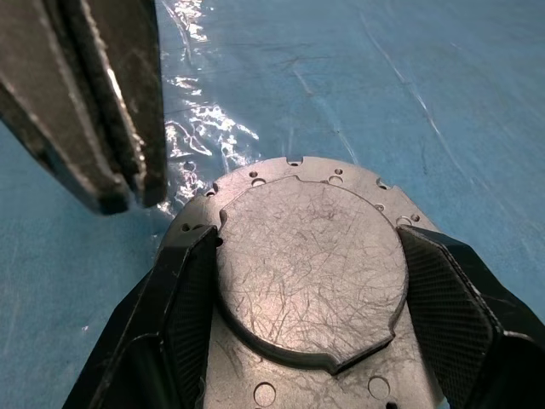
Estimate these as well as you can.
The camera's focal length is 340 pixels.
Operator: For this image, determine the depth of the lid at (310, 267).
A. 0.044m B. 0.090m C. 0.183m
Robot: B. 0.090m
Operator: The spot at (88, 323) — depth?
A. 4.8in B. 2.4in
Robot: A. 4.8in
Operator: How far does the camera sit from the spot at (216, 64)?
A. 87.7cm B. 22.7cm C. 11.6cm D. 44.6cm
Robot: B. 22.7cm
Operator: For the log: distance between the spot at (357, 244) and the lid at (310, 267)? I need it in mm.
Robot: 15mm
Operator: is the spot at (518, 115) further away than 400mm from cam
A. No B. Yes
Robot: A. No
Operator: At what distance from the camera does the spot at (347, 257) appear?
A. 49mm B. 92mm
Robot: B. 92mm
